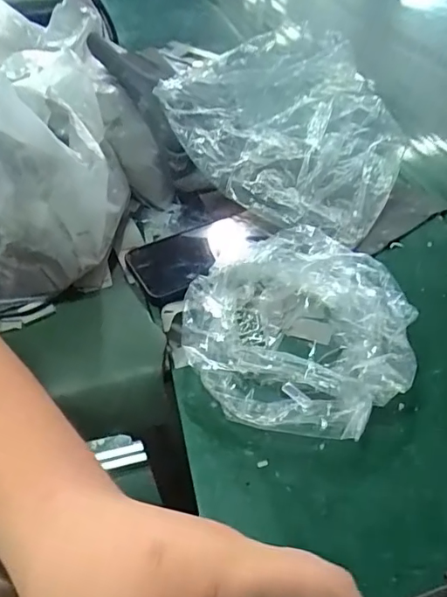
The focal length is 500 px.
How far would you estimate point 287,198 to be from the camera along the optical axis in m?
0.465

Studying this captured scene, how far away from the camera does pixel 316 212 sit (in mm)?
469

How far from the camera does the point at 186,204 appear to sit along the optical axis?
53.0 cm

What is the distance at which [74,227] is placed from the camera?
426 millimetres

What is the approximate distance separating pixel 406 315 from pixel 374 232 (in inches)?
5.62

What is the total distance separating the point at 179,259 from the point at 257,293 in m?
0.081

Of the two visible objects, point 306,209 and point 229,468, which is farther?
point 306,209

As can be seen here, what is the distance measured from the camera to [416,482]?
12.04 inches

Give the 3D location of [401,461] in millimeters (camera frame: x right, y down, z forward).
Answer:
(110, 102, 315)

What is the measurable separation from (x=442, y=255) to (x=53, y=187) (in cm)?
33.9

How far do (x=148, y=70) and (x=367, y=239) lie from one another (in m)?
0.317

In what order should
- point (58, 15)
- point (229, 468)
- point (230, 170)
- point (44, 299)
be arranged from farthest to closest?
1. point (58, 15)
2. point (230, 170)
3. point (44, 299)
4. point (229, 468)

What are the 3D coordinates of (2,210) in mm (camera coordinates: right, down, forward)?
(-173, -69, 392)

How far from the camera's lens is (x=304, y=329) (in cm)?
38.9

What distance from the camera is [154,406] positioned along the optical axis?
1.209 feet

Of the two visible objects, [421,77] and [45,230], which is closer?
[45,230]

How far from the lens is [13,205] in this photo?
38.8 centimetres

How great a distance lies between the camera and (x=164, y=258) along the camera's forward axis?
46.1 cm

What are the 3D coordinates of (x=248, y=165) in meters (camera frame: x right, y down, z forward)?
(0.025, -0.134, 0.507)

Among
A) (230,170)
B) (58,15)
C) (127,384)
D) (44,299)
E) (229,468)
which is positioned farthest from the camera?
(58,15)

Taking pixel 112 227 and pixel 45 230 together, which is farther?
pixel 112 227

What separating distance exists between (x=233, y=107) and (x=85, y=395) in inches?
13.41

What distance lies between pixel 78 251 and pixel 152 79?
23.9 centimetres
